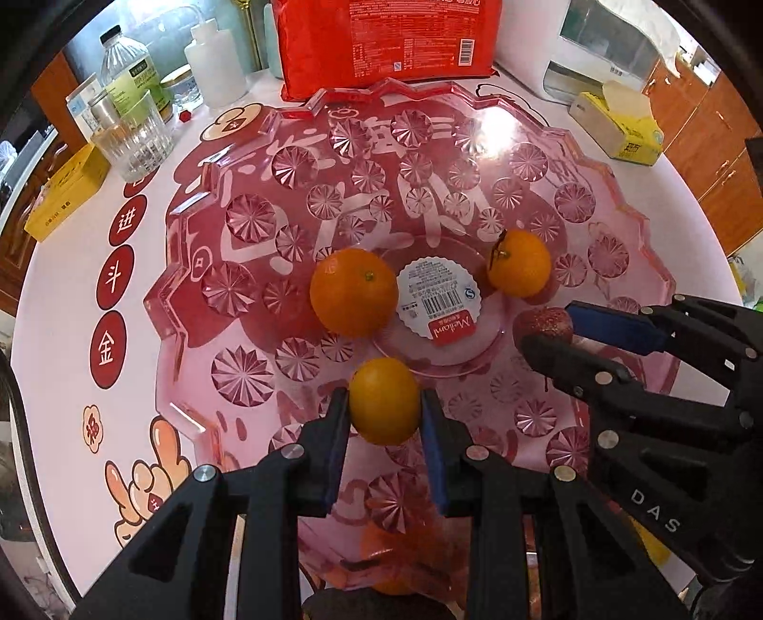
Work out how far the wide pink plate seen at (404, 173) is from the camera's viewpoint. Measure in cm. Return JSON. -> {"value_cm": 18.7}
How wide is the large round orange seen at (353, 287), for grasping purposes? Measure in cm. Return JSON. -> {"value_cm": 4.2}
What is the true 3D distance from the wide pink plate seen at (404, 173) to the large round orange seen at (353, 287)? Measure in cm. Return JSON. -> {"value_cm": 10.8}
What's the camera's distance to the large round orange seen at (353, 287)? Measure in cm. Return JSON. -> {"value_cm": 13.3}
